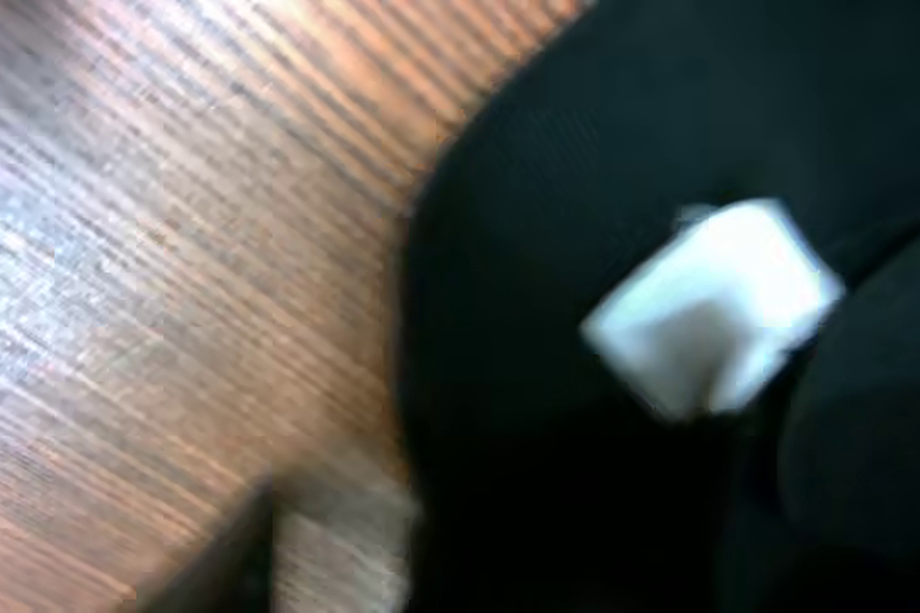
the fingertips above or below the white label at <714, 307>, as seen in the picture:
below
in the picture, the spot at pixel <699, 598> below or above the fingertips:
below
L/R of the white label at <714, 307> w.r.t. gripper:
right
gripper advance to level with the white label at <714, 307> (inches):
0.3
